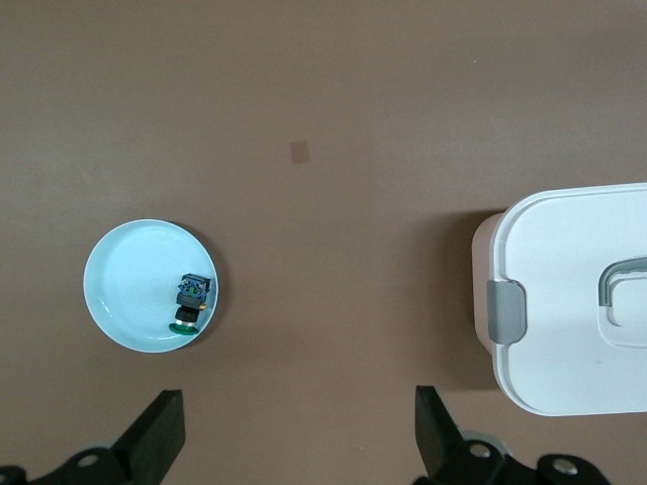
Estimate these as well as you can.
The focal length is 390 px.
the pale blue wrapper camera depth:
Can't see any pale blue wrapper.
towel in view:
N.
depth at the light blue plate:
54.7 centimetres.
